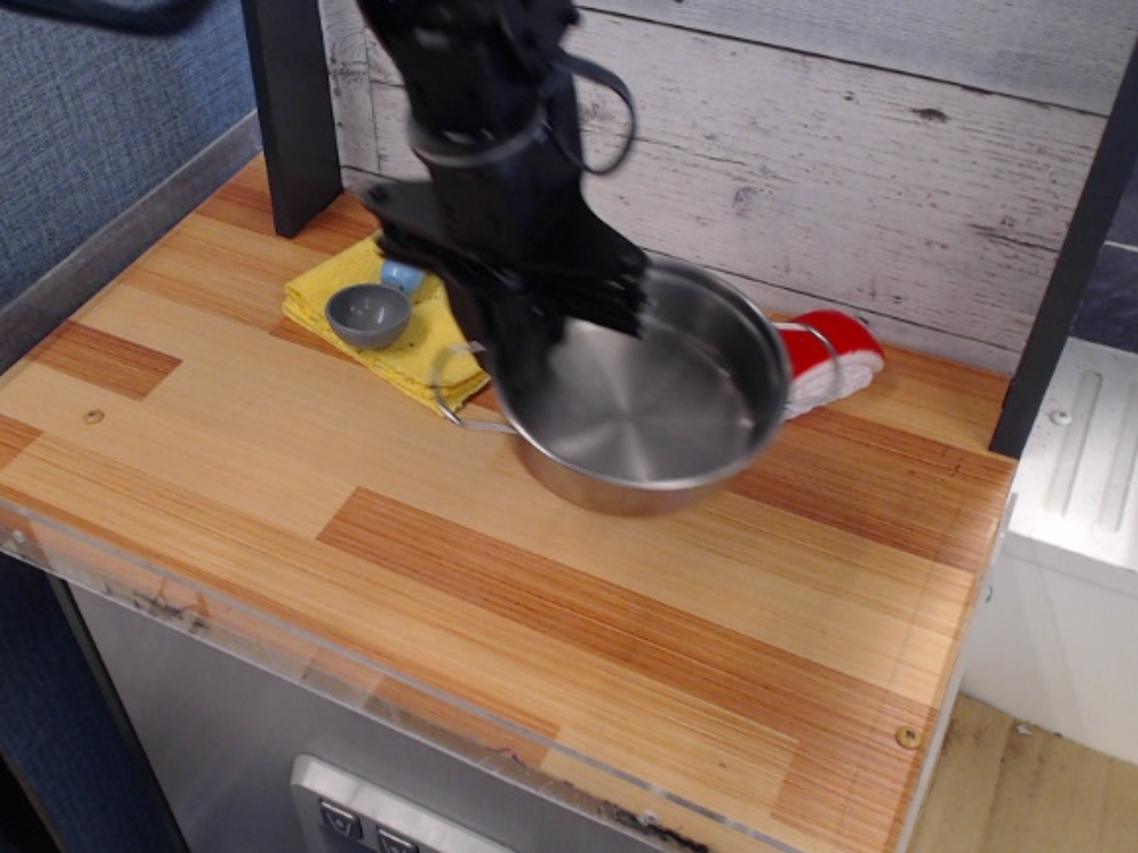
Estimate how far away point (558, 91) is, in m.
0.35
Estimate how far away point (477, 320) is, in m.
0.40
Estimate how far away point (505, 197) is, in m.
0.35
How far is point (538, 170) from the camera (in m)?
0.36
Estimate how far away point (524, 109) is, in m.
0.34
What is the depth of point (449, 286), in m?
0.39
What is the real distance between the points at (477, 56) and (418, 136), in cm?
3.7
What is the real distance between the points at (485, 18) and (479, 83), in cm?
1.6
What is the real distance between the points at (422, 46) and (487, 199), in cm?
5.3
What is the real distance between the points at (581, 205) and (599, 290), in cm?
2.7
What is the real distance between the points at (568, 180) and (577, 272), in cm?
3.6
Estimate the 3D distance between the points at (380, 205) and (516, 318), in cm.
5.9
